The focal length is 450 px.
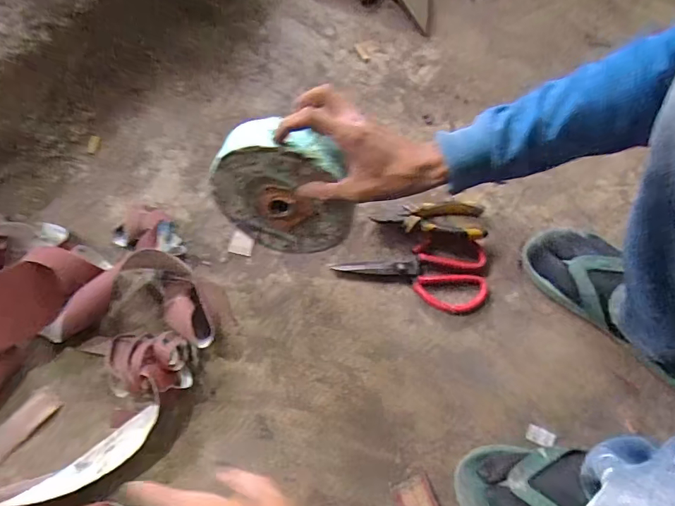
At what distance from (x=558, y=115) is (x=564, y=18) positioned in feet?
1.62

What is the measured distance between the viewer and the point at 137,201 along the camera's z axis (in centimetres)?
62.1

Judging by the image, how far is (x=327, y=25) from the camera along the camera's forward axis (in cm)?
71.4

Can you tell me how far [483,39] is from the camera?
0.73 m

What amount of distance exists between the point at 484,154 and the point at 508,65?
1.345 feet

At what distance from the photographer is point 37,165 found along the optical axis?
2.104 feet

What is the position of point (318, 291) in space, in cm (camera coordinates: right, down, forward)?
(-2.5, 5.0, 58.8)

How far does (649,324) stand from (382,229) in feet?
1.02

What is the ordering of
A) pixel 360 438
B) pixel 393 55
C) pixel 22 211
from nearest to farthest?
pixel 360 438 < pixel 22 211 < pixel 393 55

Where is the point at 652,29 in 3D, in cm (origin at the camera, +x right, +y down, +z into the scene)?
(56.8, -40.4, 81.3)

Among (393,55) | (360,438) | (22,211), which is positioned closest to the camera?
(360,438)

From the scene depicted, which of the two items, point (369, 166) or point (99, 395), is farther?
point (99, 395)

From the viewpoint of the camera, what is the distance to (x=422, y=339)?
57.3cm

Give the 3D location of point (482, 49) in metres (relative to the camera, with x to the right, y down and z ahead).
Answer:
(0.233, -0.326, 0.722)

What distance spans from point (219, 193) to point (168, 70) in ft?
1.01

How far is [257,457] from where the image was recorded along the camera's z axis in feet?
1.76

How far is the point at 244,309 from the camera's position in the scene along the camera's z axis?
1.918 feet

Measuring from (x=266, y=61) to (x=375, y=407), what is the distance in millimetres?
518

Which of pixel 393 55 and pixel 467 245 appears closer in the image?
pixel 467 245

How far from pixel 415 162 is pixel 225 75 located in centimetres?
40.2

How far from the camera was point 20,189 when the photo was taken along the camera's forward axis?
63.4cm

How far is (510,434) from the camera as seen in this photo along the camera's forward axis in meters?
0.54

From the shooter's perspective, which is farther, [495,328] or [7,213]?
[7,213]
